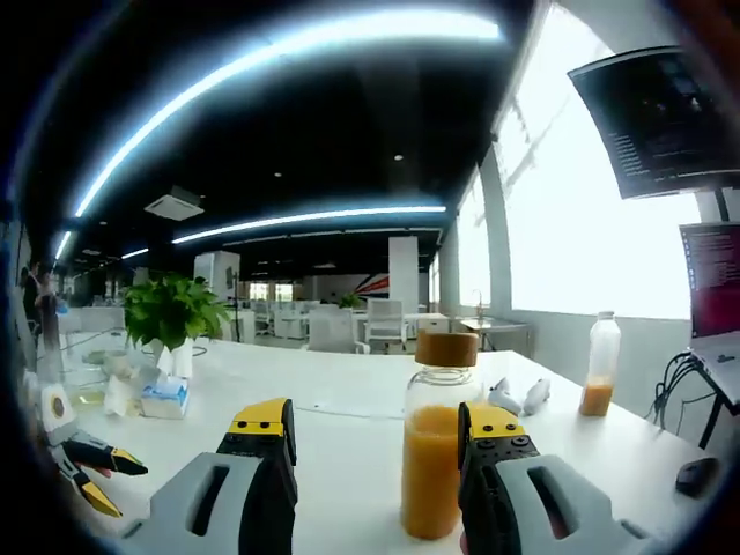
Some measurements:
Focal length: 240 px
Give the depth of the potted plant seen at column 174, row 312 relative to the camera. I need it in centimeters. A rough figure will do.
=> about 47cm
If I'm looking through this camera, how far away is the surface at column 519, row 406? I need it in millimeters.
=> about 400mm
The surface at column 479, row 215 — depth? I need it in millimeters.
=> about 3060mm
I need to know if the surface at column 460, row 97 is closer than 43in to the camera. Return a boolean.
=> false
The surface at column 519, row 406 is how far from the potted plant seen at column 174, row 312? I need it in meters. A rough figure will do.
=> about 0.85m
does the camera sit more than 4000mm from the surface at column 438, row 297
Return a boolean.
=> true
